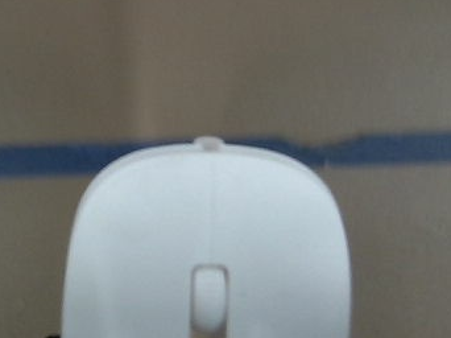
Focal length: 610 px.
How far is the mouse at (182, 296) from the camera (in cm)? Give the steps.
Real size ~ 6.0 cm
Edge pixels: (63, 296), (350, 296)
Size in the image = 350 - 63 = 287 px
Depth = focal length * real size / size in the image = 610 * 6.0 / 287 = 12.8 cm
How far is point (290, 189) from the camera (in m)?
0.125
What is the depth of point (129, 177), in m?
0.125
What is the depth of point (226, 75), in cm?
17.2
